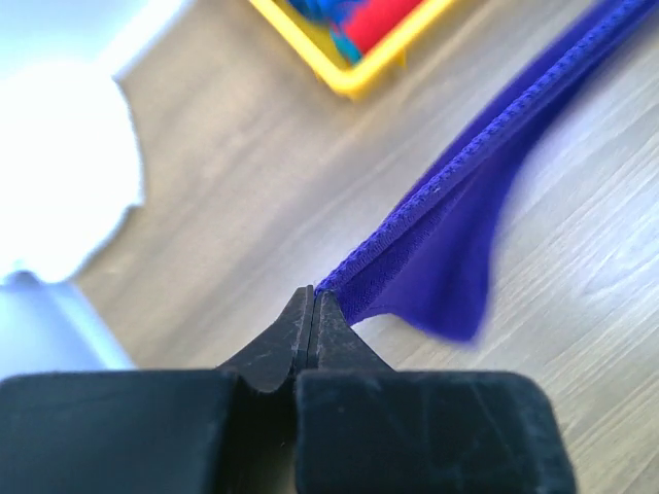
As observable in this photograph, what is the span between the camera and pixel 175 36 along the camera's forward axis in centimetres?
40.3

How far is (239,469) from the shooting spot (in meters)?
0.046

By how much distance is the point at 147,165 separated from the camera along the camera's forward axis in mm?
400

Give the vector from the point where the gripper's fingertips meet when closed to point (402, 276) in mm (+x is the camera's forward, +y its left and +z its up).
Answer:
(36, -38, 5)

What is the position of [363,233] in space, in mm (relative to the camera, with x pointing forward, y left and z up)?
(360, -28, 18)

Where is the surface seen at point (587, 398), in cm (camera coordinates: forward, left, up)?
(32.2, -20.6, -11.8)

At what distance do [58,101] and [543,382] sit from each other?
0.503 meters

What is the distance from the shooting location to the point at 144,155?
0.401 meters

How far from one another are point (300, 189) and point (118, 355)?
24.3 centimetres

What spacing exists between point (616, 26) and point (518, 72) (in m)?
0.198

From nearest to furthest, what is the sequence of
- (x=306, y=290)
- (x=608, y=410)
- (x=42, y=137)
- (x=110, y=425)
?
(x=110, y=425), (x=306, y=290), (x=608, y=410), (x=42, y=137)

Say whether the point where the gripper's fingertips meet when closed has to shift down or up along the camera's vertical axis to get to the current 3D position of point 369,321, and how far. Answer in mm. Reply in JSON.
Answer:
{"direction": "down", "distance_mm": 44}

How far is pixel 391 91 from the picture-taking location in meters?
0.362

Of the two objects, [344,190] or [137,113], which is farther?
[137,113]

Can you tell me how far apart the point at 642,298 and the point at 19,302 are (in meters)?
0.575

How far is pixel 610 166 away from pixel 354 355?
13.48 inches

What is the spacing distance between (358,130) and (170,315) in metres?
0.250

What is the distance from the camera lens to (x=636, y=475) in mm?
313

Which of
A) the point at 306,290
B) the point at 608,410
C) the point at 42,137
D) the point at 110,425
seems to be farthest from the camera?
the point at 42,137

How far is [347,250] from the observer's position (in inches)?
14.23

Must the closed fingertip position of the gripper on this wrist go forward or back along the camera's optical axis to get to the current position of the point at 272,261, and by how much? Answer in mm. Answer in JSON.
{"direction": "forward", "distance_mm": 223}

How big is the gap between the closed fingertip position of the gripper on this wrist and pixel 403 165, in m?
0.237

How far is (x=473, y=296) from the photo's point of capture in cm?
33.8

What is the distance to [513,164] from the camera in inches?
13.35

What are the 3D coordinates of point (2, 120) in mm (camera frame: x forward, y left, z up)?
(380, 314, 126)

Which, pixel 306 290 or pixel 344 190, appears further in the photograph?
pixel 344 190

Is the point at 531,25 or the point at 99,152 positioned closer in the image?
the point at 531,25
